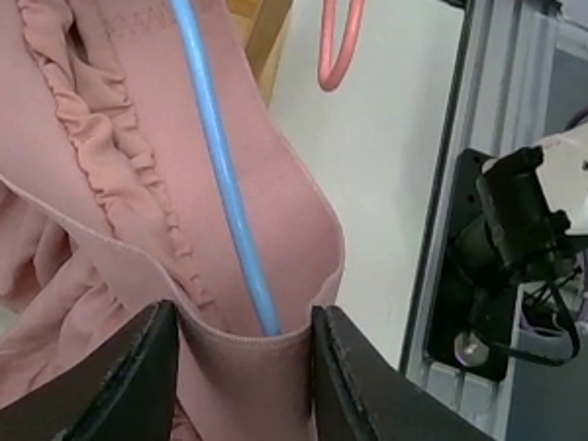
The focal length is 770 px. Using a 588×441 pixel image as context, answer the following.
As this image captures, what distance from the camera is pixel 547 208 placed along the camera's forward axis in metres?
0.507

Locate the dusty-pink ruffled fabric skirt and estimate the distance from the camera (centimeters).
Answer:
(69, 48), 24.5 centimeters

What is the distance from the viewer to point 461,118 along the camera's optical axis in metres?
0.704

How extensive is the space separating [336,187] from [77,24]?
15.99 inches

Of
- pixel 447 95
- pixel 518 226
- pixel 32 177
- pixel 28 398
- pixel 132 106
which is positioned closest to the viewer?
pixel 28 398

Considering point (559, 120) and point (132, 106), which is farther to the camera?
point (559, 120)

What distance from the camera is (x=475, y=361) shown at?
1.978 feet

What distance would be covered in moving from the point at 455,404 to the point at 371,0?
1.238 ft

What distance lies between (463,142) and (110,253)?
0.557 meters

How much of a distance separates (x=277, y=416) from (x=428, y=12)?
65.7 cm

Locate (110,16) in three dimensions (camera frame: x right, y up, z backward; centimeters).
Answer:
(-6.0, 6.6, -25.0)

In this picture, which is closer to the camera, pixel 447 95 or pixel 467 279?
pixel 467 279

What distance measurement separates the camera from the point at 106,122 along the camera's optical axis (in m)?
0.222

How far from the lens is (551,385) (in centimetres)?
62.7

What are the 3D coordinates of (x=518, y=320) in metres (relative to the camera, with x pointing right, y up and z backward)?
(0.181, -0.081, -0.628)

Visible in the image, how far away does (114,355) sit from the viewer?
111 mm

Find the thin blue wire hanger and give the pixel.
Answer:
[218,147]

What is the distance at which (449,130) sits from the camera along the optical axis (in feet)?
2.286

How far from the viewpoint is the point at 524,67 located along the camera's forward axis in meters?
0.750
